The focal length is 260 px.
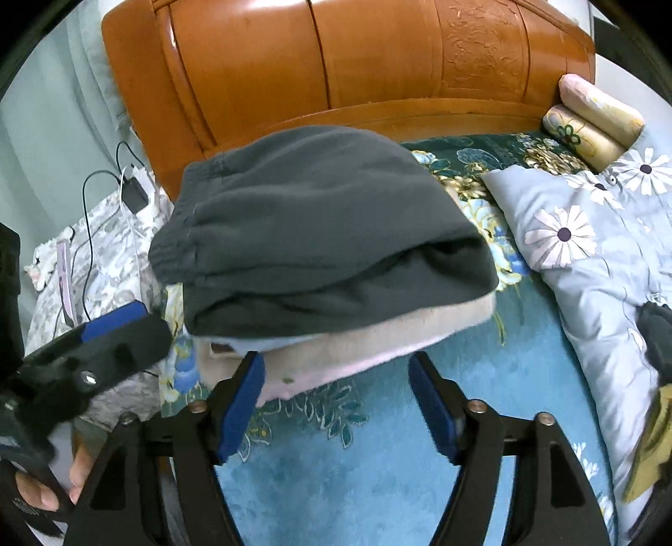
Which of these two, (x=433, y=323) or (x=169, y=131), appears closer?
(x=433, y=323)

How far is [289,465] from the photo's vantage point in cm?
23.3

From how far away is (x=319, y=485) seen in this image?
0.712 ft

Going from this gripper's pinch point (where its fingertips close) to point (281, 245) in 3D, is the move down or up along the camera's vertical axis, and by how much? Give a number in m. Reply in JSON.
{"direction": "up", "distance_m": 0.056}

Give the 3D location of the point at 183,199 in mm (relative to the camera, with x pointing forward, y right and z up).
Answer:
(167, -118, 65)

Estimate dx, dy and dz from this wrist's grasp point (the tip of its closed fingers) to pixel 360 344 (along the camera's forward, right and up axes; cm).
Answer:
(9.0, 2.1, -1.7)

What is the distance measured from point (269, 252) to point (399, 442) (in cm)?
24.2

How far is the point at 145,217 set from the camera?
0.430 meters

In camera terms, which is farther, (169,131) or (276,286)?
(169,131)

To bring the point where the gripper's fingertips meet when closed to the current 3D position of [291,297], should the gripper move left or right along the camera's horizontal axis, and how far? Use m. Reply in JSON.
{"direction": "left", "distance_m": 0.029}

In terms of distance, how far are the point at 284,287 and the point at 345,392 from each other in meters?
0.184

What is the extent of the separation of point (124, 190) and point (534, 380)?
772mm

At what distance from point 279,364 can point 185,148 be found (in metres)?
0.504

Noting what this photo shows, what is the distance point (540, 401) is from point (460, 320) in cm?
18.3

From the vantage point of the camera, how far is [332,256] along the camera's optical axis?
0.131m

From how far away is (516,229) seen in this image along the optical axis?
35.2 centimetres

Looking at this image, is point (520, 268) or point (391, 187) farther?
point (520, 268)

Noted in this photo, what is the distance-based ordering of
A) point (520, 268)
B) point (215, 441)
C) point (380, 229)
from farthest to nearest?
point (520, 268) → point (380, 229) → point (215, 441)

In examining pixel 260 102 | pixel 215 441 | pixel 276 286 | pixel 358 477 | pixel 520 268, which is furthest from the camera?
pixel 260 102

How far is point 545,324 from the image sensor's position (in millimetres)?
279

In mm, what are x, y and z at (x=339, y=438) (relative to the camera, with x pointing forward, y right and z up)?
(248, 5, -173)

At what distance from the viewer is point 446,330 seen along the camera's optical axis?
0.230 metres

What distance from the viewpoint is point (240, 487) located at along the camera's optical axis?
21.9cm

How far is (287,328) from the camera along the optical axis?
0.175 meters

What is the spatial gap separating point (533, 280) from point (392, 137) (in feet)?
1.449

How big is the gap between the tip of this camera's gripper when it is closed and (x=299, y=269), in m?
0.050

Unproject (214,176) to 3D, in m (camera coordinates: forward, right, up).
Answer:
(0.179, -0.097, 0.086)
